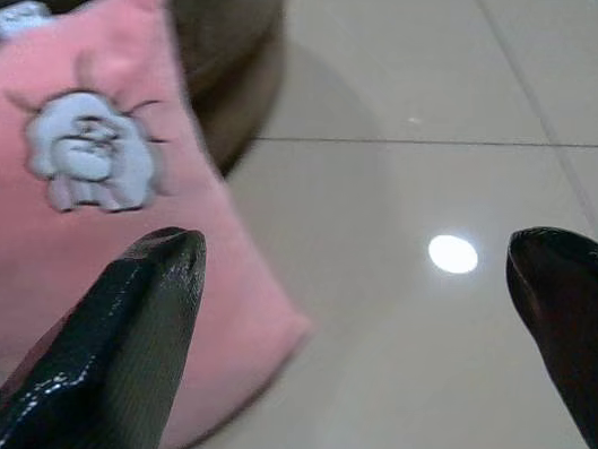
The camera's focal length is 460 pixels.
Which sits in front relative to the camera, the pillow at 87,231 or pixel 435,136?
pillow at 87,231
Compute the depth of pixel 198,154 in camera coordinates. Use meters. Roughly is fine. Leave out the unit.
0.37
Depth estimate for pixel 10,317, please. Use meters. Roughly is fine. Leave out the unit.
0.30
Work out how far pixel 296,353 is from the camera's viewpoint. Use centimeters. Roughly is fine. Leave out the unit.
53
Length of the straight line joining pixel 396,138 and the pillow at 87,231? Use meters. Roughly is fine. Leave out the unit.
0.56
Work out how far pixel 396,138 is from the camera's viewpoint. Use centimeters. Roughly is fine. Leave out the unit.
76
